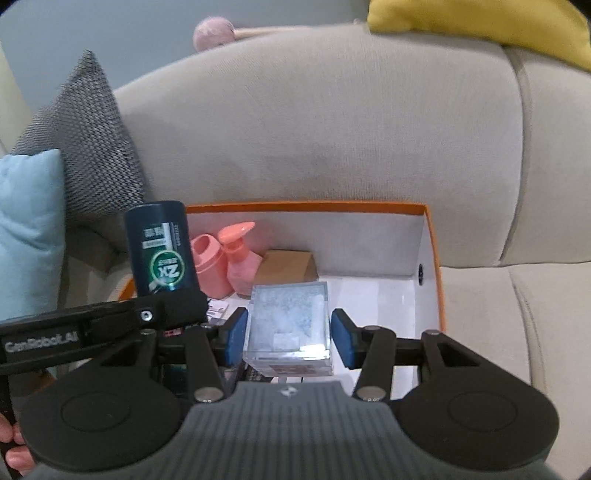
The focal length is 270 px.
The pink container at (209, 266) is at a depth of 0.297 m.
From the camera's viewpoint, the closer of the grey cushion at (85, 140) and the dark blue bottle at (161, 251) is the dark blue bottle.
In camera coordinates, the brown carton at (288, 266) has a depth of 0.297 m.
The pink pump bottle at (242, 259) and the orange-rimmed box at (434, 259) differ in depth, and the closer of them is the orange-rimmed box.
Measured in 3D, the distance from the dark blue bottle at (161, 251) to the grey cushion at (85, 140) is 0.268 m.
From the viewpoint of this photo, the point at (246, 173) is 0.318 m away.
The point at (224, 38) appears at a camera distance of 0.332 m.
